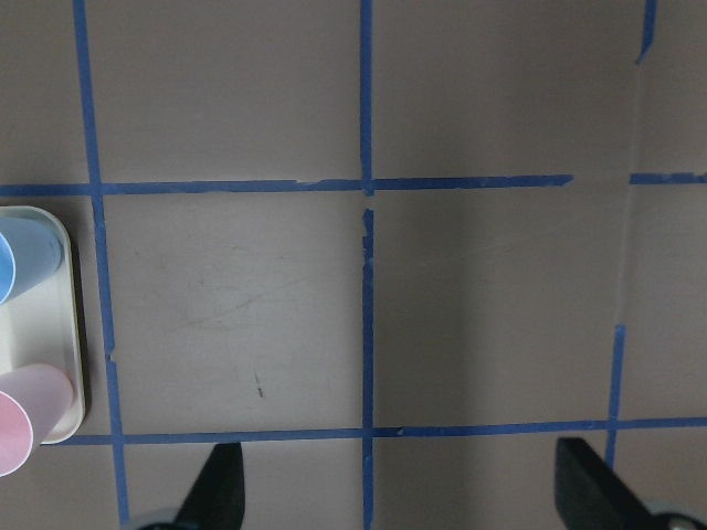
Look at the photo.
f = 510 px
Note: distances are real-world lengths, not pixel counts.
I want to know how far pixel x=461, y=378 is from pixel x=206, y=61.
I'd say 36.9 centimeters.
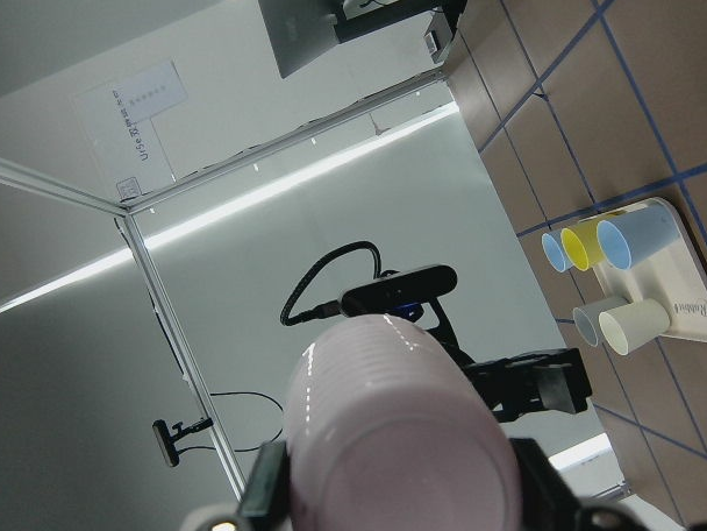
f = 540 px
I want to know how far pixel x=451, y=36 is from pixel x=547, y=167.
I'd say 41.5 centimeters.
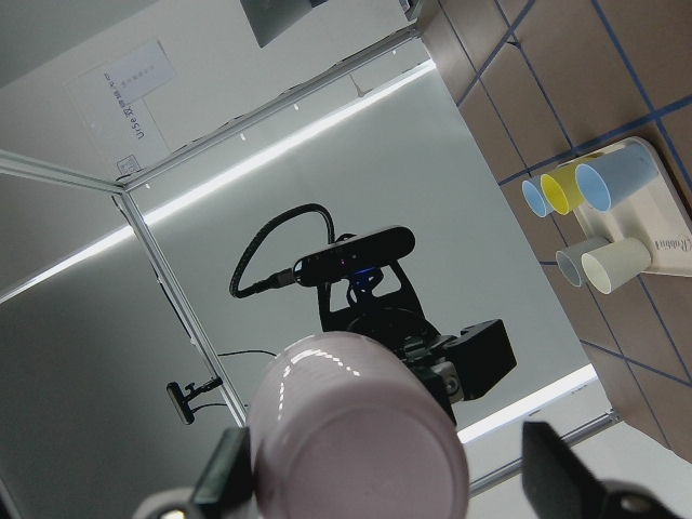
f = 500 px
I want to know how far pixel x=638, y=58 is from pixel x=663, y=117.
I'd say 8.0 centimeters.
